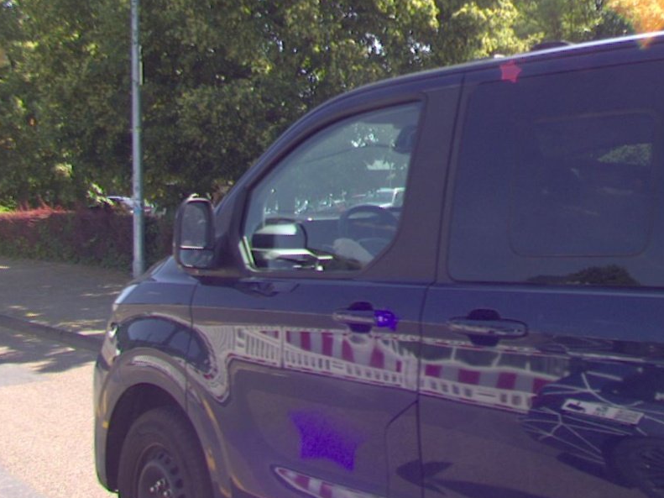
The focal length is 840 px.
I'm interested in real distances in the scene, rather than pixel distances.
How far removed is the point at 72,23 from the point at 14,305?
6.16m

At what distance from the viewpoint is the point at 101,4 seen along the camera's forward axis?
1663 centimetres

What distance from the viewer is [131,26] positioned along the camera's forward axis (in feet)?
48.0

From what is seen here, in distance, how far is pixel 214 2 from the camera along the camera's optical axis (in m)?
12.0

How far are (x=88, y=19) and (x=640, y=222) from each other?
1580cm

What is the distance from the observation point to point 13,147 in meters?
22.7

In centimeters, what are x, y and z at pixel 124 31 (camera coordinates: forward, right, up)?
(1431, -340, 355)

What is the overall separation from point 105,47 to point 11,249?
6062 millimetres

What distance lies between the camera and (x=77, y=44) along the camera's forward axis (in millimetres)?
16234

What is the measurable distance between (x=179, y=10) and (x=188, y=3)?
6.48ft

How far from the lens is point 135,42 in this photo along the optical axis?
14253mm

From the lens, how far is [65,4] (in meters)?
15.9

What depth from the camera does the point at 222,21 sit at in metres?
12.4

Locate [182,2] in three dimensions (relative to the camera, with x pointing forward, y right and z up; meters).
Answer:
(12.00, -2.07, 3.39)

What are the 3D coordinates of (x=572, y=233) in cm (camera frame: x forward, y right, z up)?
(233, 69, 4)

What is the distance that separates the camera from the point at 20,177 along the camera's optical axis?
74.5 ft
